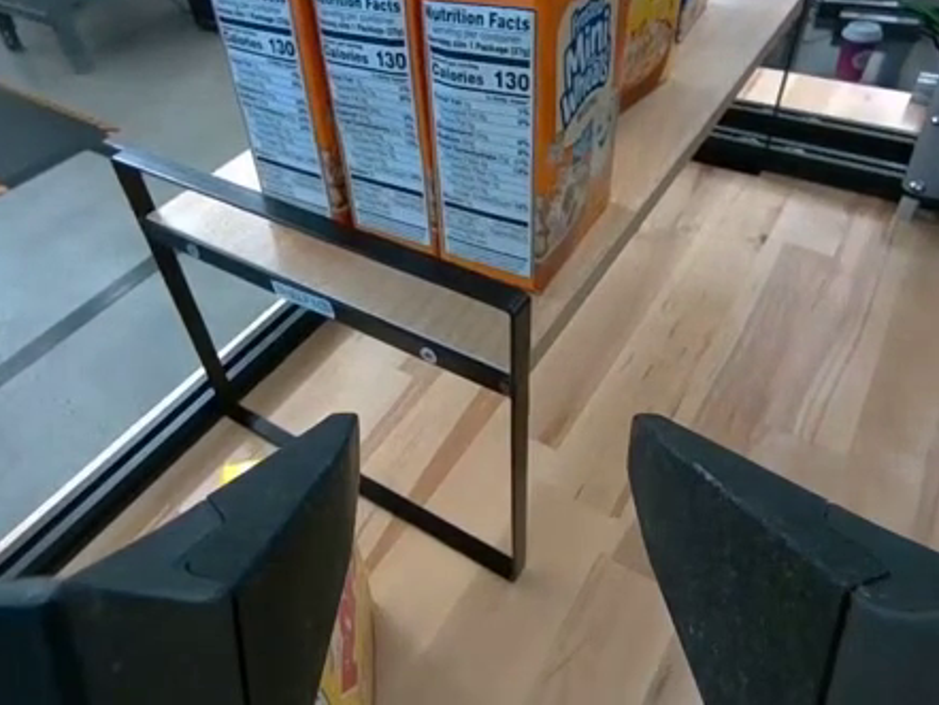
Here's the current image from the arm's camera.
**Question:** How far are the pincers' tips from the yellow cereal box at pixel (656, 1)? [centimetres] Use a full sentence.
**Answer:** Distance from the claw tips to the yellow cereal box at pixel (656, 1) is estimated at 30.1 centimeters.

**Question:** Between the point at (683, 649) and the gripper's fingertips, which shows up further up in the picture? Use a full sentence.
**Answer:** In the picture, the gripper's fingertips appear further up.

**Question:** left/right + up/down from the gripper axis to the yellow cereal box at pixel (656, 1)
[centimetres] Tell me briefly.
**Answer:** It's 9.4 centimeters right and 9.1 centimeters up.

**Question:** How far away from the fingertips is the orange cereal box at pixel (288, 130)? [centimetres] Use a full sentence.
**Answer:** Measured from the fingertips, the orange cereal box at pixel (288, 130) is 19.2 centimeters away.

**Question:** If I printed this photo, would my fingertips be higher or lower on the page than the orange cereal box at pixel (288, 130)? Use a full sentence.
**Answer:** The fingertips are lower in the photo.

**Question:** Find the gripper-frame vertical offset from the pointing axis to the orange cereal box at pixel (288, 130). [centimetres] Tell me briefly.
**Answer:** You'd move 3.6 centimeters up.

